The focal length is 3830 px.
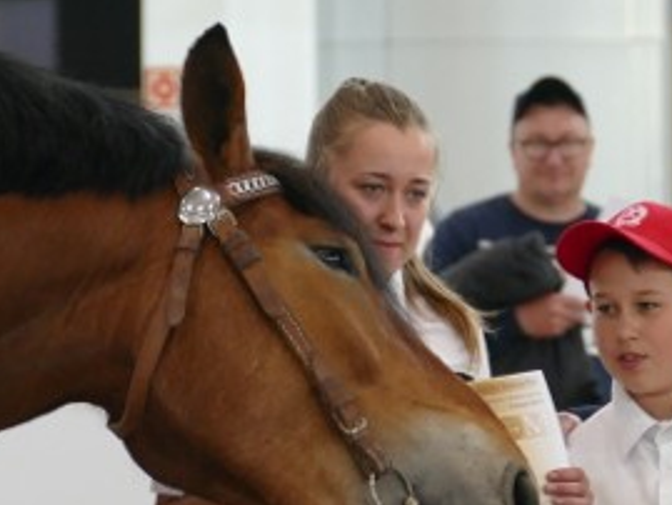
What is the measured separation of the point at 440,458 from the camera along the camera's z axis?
13.5ft

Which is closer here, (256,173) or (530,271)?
(256,173)

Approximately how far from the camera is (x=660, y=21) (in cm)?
1556

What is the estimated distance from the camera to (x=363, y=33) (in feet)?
51.2

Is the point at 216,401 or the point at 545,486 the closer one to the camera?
the point at 216,401

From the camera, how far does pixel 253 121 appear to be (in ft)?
52.2

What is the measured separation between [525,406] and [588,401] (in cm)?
359

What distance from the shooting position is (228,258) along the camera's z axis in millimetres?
4234

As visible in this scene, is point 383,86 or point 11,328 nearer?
point 11,328

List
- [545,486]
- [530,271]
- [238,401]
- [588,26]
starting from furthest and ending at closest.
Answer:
[588,26] > [530,271] > [545,486] > [238,401]

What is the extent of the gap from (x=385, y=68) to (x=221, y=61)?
36.7 feet

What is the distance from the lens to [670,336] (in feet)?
16.8

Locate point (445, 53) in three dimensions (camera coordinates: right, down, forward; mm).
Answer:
(436, -788, 15182)

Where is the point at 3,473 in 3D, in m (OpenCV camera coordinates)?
(-0.82, 0.54, 9.44)

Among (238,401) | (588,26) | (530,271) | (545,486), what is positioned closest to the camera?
(238,401)

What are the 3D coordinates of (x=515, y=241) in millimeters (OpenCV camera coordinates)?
(392, -24, 8331)

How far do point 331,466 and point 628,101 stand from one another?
11.1 metres

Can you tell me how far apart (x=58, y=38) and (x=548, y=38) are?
14220mm

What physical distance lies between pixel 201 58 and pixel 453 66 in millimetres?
10981

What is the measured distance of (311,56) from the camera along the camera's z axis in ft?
52.3

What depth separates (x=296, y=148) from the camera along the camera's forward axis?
15556 mm

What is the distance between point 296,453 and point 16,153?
18.3 inches

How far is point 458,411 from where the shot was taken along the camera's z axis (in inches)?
165
